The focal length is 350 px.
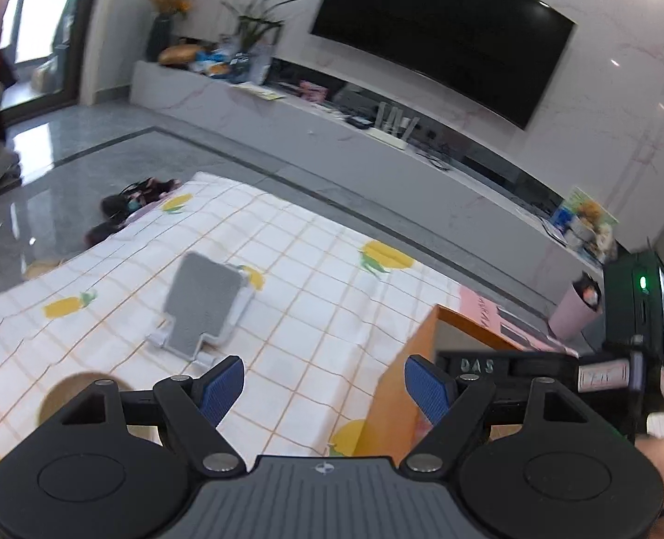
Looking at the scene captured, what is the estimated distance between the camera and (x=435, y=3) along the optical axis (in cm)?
123.5

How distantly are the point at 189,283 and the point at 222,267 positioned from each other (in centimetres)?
3.4

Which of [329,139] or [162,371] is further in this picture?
[329,139]

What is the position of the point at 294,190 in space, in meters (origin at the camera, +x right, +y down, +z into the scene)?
(-0.165, -0.350, 1.513)

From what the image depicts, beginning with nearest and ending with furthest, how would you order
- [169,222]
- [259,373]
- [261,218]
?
[259,373] < [169,222] < [261,218]

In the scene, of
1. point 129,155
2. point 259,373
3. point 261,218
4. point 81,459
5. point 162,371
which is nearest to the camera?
point 81,459

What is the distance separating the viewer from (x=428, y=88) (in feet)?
5.130

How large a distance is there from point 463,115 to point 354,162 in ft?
2.082

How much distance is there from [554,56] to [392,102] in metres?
0.899

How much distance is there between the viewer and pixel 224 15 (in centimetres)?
160.3

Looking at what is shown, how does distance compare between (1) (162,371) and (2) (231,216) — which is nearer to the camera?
(1) (162,371)

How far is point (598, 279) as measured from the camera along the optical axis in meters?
1.474

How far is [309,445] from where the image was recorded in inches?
10.59

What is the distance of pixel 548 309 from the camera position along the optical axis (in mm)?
1565

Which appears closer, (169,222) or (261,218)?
(169,222)

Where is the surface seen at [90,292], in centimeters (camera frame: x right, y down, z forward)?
(-24.9, 2.2, 29.7)

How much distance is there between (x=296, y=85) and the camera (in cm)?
175.9

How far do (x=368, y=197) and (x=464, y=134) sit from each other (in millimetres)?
620

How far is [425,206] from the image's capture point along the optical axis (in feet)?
5.353

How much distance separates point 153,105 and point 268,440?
215.4 cm

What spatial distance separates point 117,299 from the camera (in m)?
0.304

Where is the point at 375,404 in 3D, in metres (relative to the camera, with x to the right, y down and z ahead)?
(0.041, 0.126, 0.308)

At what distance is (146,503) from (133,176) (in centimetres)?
145.8
